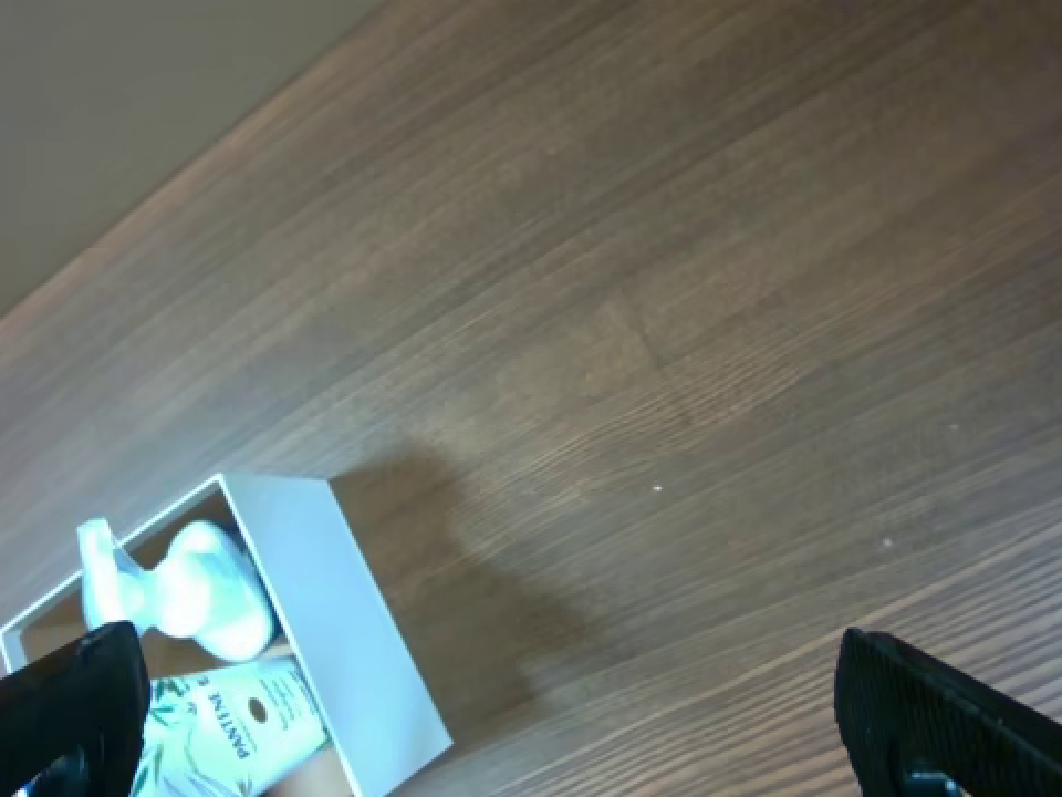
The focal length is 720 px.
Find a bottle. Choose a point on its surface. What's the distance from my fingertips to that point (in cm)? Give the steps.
Where the fingertips would meet: pixel (507, 659), depth: about 9.5 cm
Bottle: pixel (193, 598), depth: about 35.1 cm
Ahead = object depth - fingertip depth = 35.1 - 9.5 = 25.6 cm
Right of the fingertips: about -15.5 cm
Down from the fingertips: about 6.5 cm
Straight-line distance = sqrt(ahead^2 + right^2 + down^2) = sqrt(25.6^2 + (-15.5)^2 + 6.5^2) = 30.6 cm
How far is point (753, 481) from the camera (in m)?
0.393
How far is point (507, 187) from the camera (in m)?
0.470
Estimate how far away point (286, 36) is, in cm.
51.4
